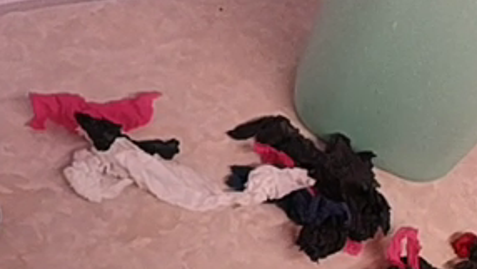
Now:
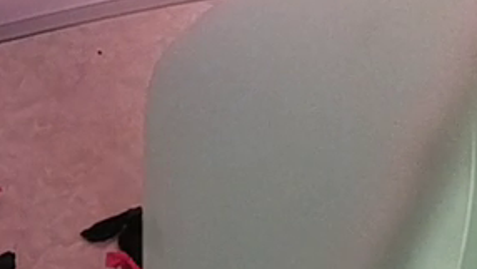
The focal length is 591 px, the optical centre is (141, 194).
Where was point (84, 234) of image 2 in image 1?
[230, 133]
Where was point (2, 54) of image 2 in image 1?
[142, 2]
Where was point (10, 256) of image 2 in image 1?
[175, 142]
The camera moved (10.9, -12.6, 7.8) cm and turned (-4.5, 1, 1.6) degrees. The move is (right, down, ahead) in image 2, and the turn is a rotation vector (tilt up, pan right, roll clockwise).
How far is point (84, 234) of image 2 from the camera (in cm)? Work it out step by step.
In image 1: (230, 133)
Lens distortion: small
Without the rotation = (230, 133) rotated by (4.5, -1, -1.6) degrees = (218, 83)
Disparity in y = 83 - 234 = -151 px
Pixels from centre = 83 - 194 = -111 px
Depth = (focal length · move down - pixels from centre · move ahead) / disparity = (591 · (-12.6) - (-111) · 7.8) / (-151) = (-7446.6 - (-865.8)) / (-151) = -6580.8 / (-151) = 43.6 cm
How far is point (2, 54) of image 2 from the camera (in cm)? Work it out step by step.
In image 1: (142, 2)
Lens distortion: too large to triangulate
Estimated depth ≈ 51.5 cm
